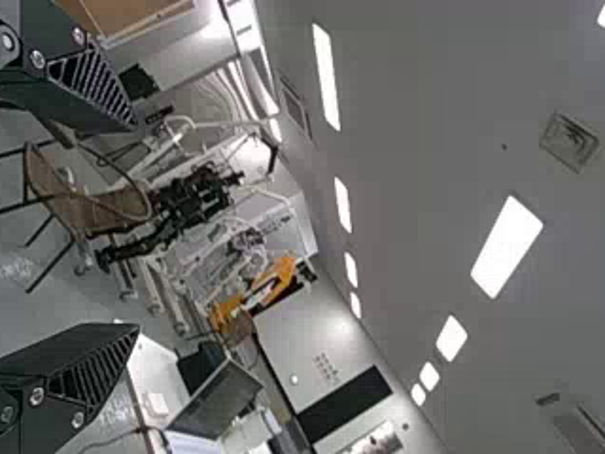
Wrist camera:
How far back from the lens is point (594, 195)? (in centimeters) 213.8 centimeters
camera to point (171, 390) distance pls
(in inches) 47.0 inches
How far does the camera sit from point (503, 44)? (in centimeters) 213.5 centimeters
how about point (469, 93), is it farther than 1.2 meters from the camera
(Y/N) Y
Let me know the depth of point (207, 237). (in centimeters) 541.4 centimeters
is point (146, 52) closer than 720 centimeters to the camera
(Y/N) Y
